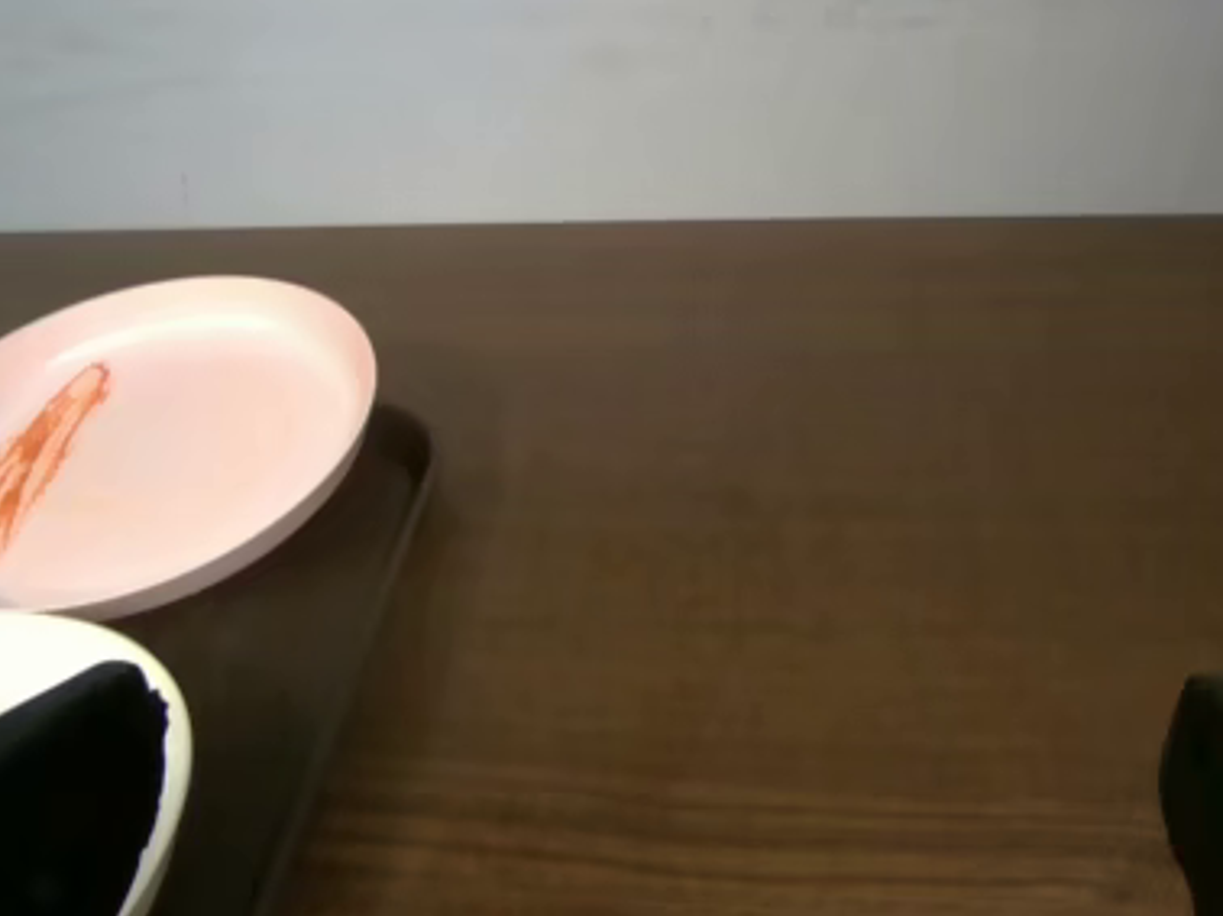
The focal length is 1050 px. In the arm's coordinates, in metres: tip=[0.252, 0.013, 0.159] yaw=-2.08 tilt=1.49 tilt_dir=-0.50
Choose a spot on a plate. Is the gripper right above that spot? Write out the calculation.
Plate: pixel (124, 451)
Where the gripper would land: below the image
Error right in the image ~ -0.224 m
Error up in the image ~ 0.274 m
Image right, in the arm's axes = (cos(yaw), sin(yaw)) = (cos(-2.08), sin(-2.08)) = (-0.487, -0.873)
Image up, in the arm's axes = (-sin(yaw), cos(yaw)) = (0.873, -0.487)
Move = error right * image right + error up * image up = -0.224 * (-0.487, -0.873) + 0.274 * (0.873, -0.487) = (0.348, 0.062) m
Target = tip + move = (0.252, 0.013) + (0.348, 0.062) = (0.600, 0.075) m
Distance to move = sqrt(0.348**2 + 0.062**2) = 0.353 m
Lined up (within 0.02 m)? 0.353 >= 0.02, so no
